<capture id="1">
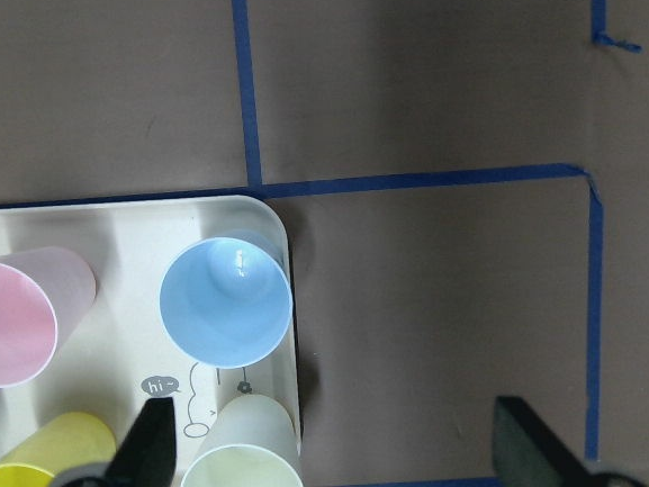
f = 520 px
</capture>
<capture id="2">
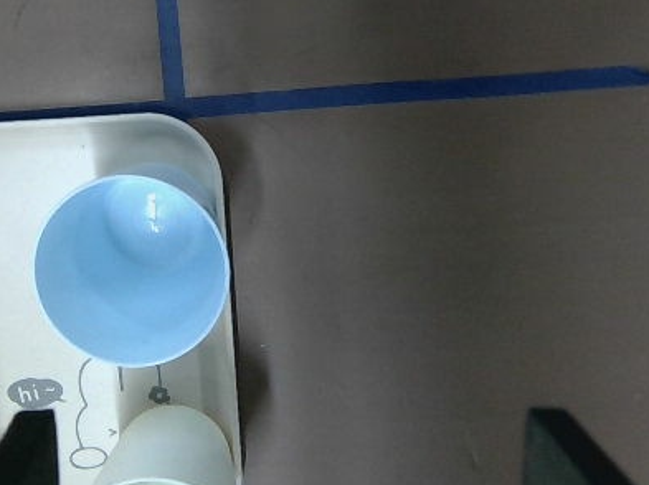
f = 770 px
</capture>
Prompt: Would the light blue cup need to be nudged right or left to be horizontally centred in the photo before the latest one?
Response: right

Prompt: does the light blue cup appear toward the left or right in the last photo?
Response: left

